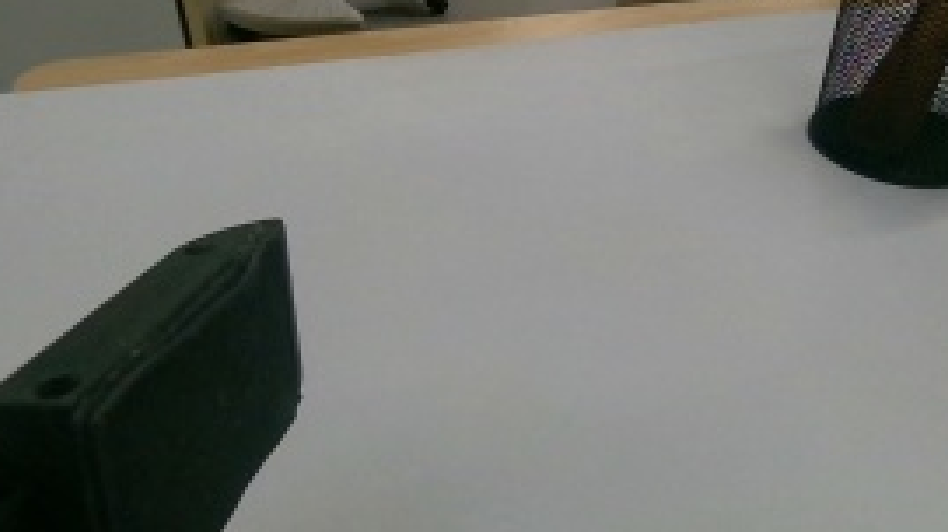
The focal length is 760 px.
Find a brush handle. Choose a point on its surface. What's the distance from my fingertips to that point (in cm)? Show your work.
Where the fingertips would meet: at (628, 253), depth ≈ 11.4 cm
Brush handle: at (890, 110), depth ≈ 33.0 cm
Ahead = object depth - fingertip depth = 33.0 - 11.4 = 21.6 cm
Right of the fingertips ≈ 13.3 cm
Down from the fingertips ≈ -4.8 cm
Straight-line distance = sqrt(ahead^2 + right^2 + down^2) = sqrt(21.6^2 + 13.3^2 + (-4.8)^2) = 25.8 cm
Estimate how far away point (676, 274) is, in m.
0.28
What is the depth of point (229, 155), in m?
0.34
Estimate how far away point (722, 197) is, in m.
0.33
